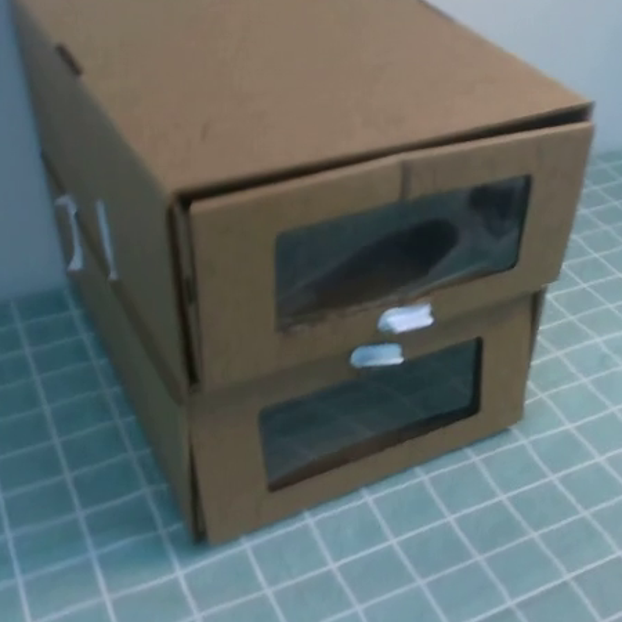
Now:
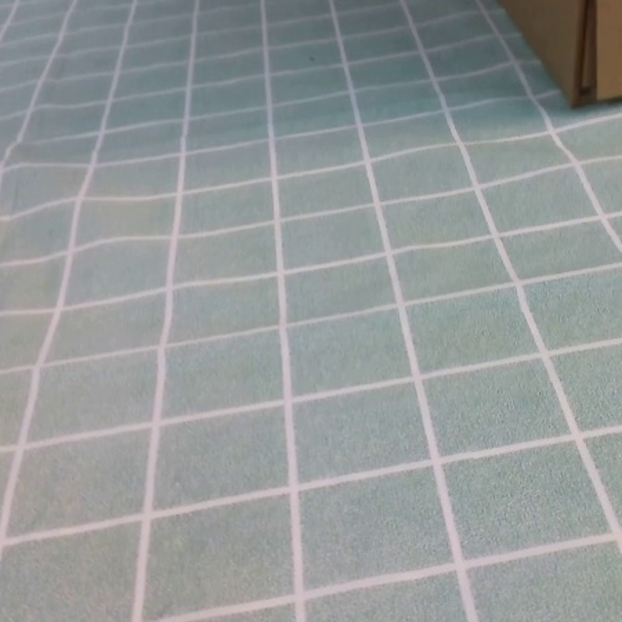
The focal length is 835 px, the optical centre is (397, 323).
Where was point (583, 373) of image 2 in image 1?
out of view
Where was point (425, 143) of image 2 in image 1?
[76, 601]
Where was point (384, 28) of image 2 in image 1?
[32, 443]
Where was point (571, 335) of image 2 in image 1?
out of view
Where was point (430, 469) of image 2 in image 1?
out of view
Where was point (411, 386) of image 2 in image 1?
out of view
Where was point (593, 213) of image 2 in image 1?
out of view
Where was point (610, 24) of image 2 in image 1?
[213, 503]
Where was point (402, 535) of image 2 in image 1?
out of view
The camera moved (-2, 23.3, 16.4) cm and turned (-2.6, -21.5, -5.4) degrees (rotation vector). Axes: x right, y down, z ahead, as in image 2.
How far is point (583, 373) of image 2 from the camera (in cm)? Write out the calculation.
Same point in image 1: out of view, so can't triangulate
Depth ~ 29.5 cm
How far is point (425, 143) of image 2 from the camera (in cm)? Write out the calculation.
Same point in image 1: (76, 601)
Lens distortion: small
With the camera's turn undone = (76, 601) rotated by (2.6, 21.5, 5.4) degrees = (385, 527)
Disparity in y = 527 - 143 = 384 px
Pixels from centre = 527 - 323 = 204 px
Depth = (focal length * move down - pixels from centre * move ahead) / disparity = (835 * 23.3 - 204 * 16.4) / 384 = (19455.5 - 3345.6) / 384 = 16109.9 / 384 = 42.0 cm
